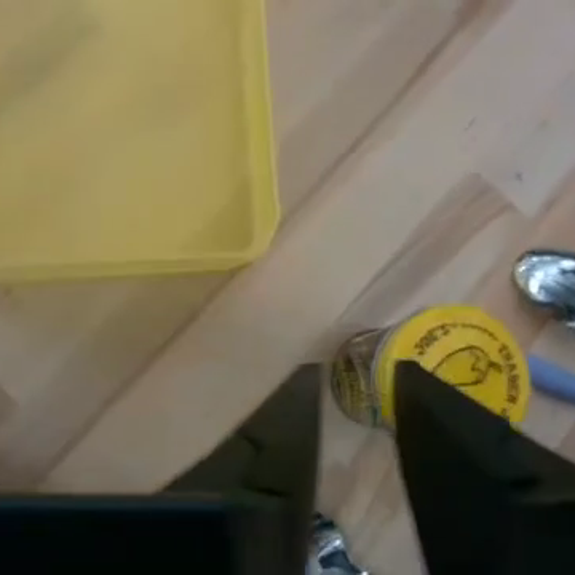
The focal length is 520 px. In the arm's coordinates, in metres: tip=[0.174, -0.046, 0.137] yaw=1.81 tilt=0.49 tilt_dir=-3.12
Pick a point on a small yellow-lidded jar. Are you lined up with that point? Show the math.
Small yellow-lidded jar: at (467, 355)
Going straight down, the gripper lands at: (295, 370)
Gap right in the image ≈ 0.044 m
Gap up in the image ≈ 0.007 m
Image right, in the arm's axes = (cos(yaw), sin(yaw)) = (cos(1.81), sin(1.81)) = (-0.237, 0.972)
Image up, in the arm's axes = (-sin(yaw), cos(yaw)) = (-0.972, -0.237)
Move = gap right · image right + gap up · image up = 0.044 · (-0.237, 0.972) + 0.007 · (-0.972, -0.237) = (-0.017, 0.041) m
Target = tip + move = (0.174, -0.046) + (-0.017, 0.041) = (0.157, -0.005) m
Length of the move = √((-0.017)² + 0.041²) = 0.044 m
Lined up (within 0.02 m)? 0.044 ≥ 0.02, so no
